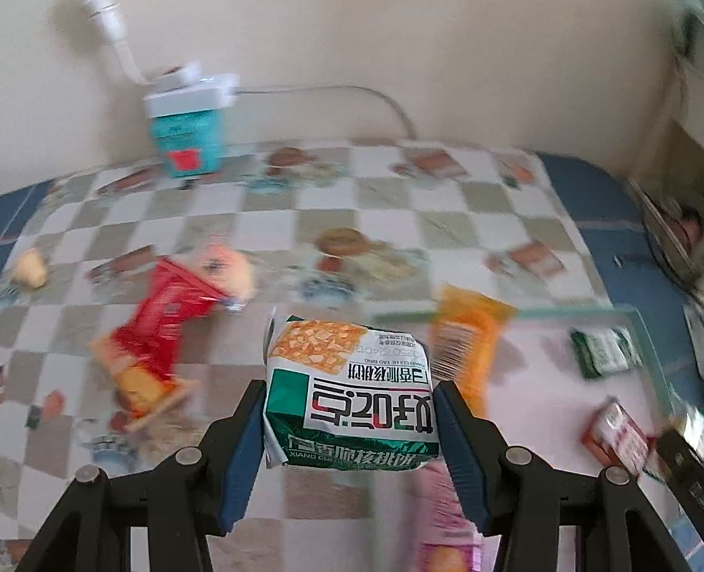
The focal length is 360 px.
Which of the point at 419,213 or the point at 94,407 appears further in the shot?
the point at 419,213

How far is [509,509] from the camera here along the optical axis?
59 mm

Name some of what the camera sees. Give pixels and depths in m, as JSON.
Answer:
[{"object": "green packet", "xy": [348, 397], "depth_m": 0.103}]

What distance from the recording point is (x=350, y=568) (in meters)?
0.19

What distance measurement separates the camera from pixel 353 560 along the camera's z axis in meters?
0.19

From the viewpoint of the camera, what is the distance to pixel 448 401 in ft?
0.32

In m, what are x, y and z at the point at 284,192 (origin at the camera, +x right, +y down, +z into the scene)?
(-0.081, -0.112, 0.408)

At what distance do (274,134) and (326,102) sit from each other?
0.09 metres

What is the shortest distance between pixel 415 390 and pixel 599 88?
58.7 centimetres

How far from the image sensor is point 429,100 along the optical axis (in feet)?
1.45

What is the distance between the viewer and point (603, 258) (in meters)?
0.37

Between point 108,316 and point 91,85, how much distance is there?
0.35 m

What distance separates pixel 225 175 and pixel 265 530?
0.40 meters

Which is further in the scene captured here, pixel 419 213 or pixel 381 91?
pixel 381 91

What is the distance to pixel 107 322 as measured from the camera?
0.29 m

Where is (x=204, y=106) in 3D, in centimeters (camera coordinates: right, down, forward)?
(-17.5, -21.5, 35.8)

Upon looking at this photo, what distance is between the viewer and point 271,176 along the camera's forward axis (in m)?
0.43

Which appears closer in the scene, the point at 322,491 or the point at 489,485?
the point at 489,485
